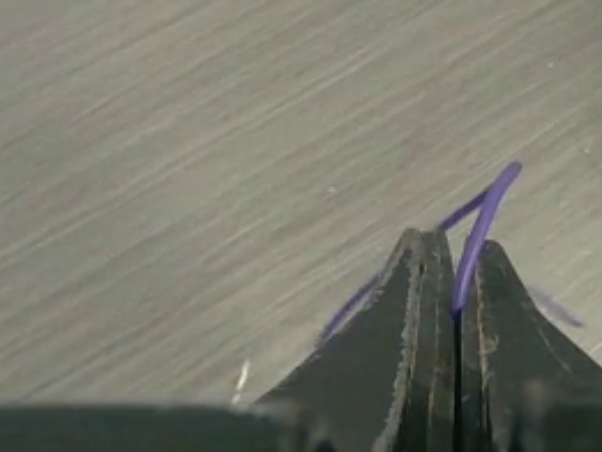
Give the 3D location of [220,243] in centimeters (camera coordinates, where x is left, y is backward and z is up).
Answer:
(4.1, -50.0, -0.8)

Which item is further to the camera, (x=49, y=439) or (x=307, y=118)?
(x=307, y=118)

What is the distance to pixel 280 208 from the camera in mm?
505

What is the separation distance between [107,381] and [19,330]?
0.050 metres

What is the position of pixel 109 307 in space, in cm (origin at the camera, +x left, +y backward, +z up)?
(9.4, -49.1, -4.0)

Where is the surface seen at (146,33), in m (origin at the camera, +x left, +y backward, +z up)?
(0.084, -0.522, 0.108)

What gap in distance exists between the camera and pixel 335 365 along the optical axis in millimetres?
90

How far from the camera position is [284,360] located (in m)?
0.489

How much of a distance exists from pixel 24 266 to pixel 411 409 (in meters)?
0.441

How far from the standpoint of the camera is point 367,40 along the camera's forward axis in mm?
527

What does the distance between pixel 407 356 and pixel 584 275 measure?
1.441 ft

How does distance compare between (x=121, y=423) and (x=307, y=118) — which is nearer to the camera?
(x=121, y=423)

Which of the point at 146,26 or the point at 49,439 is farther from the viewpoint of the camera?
the point at 146,26

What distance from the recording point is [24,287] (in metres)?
0.492

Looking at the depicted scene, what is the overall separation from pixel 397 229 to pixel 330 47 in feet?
0.372

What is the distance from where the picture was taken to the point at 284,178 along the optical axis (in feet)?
1.667

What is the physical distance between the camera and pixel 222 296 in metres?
0.494

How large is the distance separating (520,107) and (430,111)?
0.180 ft

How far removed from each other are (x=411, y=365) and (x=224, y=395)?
0.404 meters

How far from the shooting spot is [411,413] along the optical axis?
0.250 ft

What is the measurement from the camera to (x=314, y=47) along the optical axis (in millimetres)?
524
